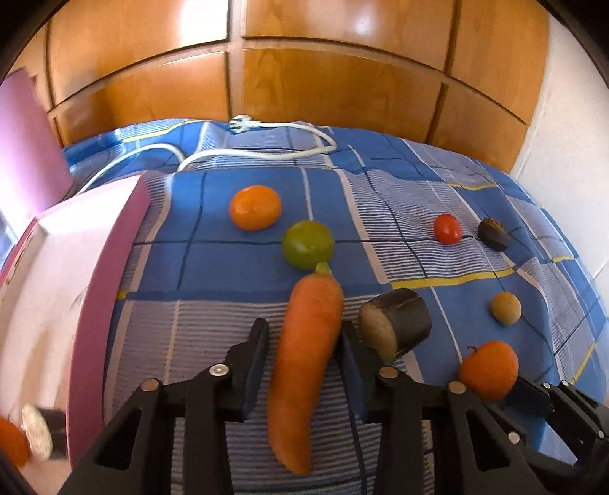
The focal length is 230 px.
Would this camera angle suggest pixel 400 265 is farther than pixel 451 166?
No

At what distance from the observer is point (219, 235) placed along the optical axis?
0.548ft

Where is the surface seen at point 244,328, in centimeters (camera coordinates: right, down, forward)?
(-3.1, 3.5, 12.3)

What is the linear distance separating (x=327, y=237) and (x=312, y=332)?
6.4cm

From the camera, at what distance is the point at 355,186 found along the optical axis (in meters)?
0.227

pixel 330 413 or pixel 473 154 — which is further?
pixel 473 154

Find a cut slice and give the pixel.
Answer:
(38, 432)

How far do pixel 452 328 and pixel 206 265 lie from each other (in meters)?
0.172

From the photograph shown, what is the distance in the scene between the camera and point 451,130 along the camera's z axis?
1.216 ft

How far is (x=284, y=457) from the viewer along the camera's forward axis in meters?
0.073

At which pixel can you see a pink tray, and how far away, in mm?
[103, 289], 102 mm

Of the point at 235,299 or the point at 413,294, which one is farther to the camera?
the point at 235,299

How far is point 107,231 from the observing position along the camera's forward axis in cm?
11.4

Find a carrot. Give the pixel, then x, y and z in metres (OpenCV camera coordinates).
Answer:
(305, 366), at (0.001, 0.043, 0.093)

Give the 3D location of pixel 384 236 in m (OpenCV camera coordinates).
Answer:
(0.068, -0.023, 0.185)

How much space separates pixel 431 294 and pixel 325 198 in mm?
125

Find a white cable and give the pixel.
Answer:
(268, 155)

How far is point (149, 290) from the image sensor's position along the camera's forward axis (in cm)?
13.0

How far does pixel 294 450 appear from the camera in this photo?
0.074 m

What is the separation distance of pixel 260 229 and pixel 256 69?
0.972 feet

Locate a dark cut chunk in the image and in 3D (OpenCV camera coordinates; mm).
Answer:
(396, 328), at (43, 29, 97)

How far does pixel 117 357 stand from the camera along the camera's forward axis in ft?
0.315

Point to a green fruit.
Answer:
(308, 245)
